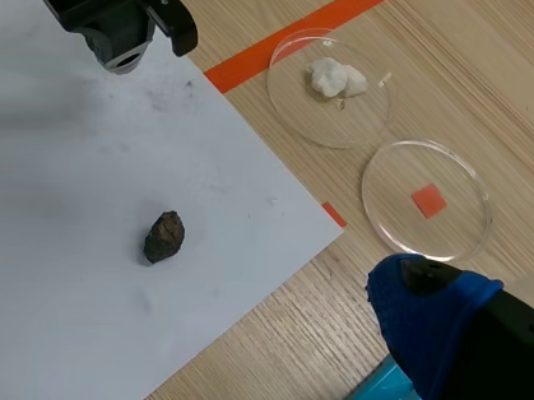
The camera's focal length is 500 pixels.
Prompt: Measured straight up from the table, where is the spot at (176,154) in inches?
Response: 0.0 inches

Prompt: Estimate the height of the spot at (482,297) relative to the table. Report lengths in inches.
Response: 7.6 inches

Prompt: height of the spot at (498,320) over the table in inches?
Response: 7.8 inches

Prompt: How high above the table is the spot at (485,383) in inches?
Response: 7.5 inches

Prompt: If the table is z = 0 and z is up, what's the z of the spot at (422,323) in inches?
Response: 7.1 inches

